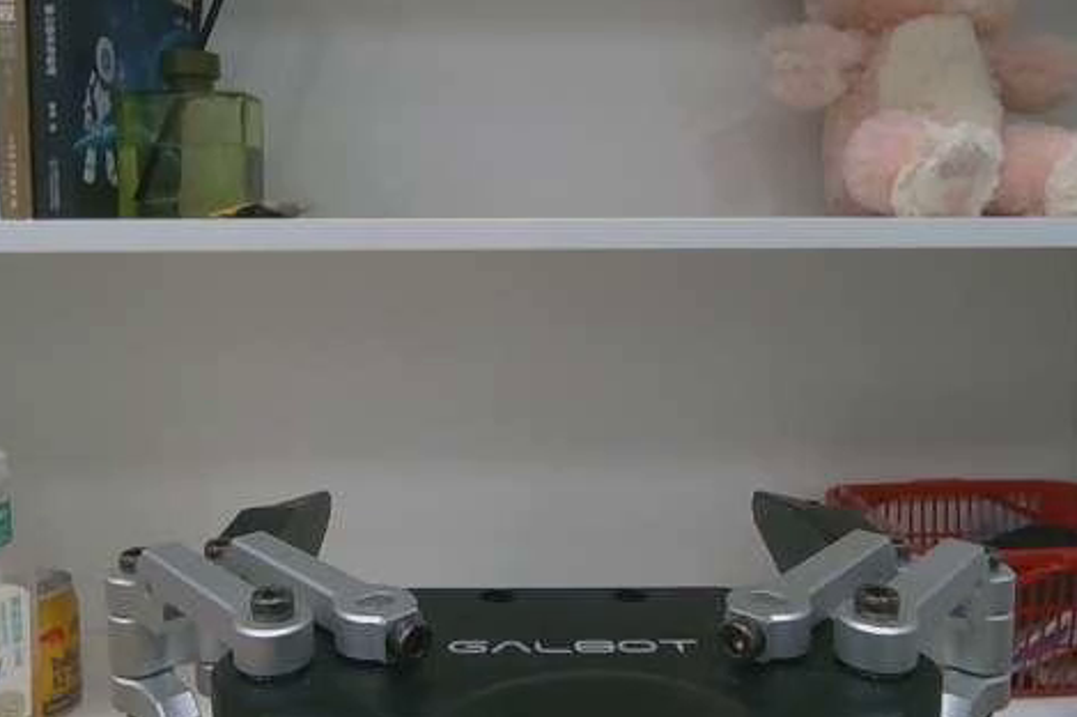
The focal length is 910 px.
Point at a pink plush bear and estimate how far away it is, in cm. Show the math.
Location: (903, 58)
Endpoints: (824, 171), (1010, 23)
Apparent span = sqrt((1010 - 824)^2 + (171 - 23)^2) = 238 px
Physical span ≈ 18.8 cm
Distance = focal length * physical span / apparent span = 910 * 18.8 / 238 = 71.9 cm
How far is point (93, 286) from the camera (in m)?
0.75
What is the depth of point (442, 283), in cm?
76.8
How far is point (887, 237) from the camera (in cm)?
54.1
